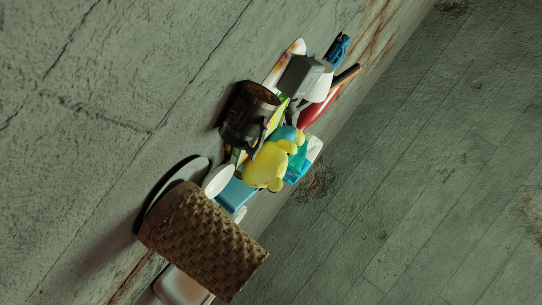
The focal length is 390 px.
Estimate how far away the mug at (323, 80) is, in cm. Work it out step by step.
Edge pixels: (327, 61), (312, 103)
Physical size ≈ 11.8 cm
Size in the image = sqrt((327 - 312)^2 + (103 - 61)^2) = 45 px
Distance = focal length * physical size / size in the image = 390 * 11.8 / 45 = 102.3 cm
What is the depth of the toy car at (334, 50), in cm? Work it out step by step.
Edge pixels: (348, 35), (330, 63)
Physical size ≈ 9.5 cm
Size in the image = sqrt((348 - 330)^2 + (63 - 35)^2) = 33 px
Distance = focal length * physical size / size in the image = 390 * 9.5 / 33 = 112.3 cm
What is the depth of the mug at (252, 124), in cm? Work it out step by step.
Edge pixels: (262, 85), (234, 148)
Physical size ≈ 12.7 cm
Size in the image = sqrt((262 - 234)^2 + (148 - 85)^2) = 69 px
Distance = focal length * physical size / size in the image = 390 * 12.7 / 69 = 71.8 cm
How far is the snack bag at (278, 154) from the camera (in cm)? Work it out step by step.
Edge pixels: (288, 125), (259, 188)
Physical size ≈ 21.3 cm
Size in the image = sqrt((288 - 259)^2 + (188 - 125)^2) = 69 px
Distance = focal length * physical size / size in the image = 390 * 21.3 / 69 = 120.4 cm
